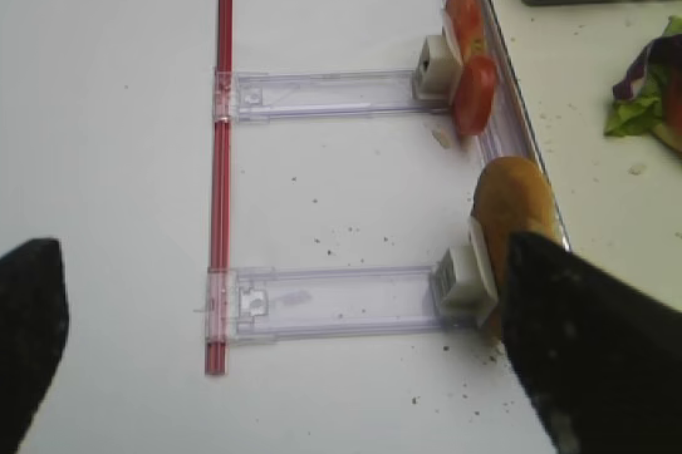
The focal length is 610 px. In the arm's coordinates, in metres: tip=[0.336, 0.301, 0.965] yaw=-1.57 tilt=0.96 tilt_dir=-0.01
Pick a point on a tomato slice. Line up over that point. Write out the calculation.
Tomato slice: at (474, 95)
Going straight down, the gripper lands at: (275, 435)
Error right in the picture ≈ 0.111 m
Error up in the picture ≈ 0.164 m
Picture right, in the arm's axes = (cos(yaw), sin(yaw)) = (cos(-1.57), sin(-1.57)) = (0.001, -1.000)
Picture up, in the arm's axes = (-sin(yaw), cos(yaw)) = (1.000, 0.001)
Move = error right · picture right + error up · picture up = 0.111 · (0.001, -1.000) + 0.164 · (1.000, 0.001) = (0.164, -0.111) m
Goal = tip + move = (0.336, 0.301) + (0.164, -0.111) = (0.500, 0.190) m
Length of the move = √(0.164² + (-0.111)²) = 0.198 m
Lined up already (within 0.02 m)? 0.198 ≥ 0.02, so no
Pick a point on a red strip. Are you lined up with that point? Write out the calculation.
Red strip: at (220, 210)
Going straight down, the gripper lands at: (275, 435)
Error right in the picture ≈ -0.032 m
Error up in the picture ≈ 0.120 m
Picture right, in the arm's axes = (cos(yaw), sin(yaw)) = (cos(-1.57), sin(-1.57)) = (0.001, -1.000)
Picture up, in the arm's axes = (-sin(yaw), cos(yaw)) = (1.000, 0.001)
Move = error right · picture right + error up · picture up = -0.032 · (0.001, -1.000) + 0.120 · (1.000, 0.001) = (0.120, 0.032) m
Goal = tip + move = (0.336, 0.301) + (0.120, 0.032) = (0.456, 0.333) m
Length of the move = √(0.120² + 0.032²) = 0.124 m
Lined up (within 0.02 m)? 0.124 ≥ 0.02, so no
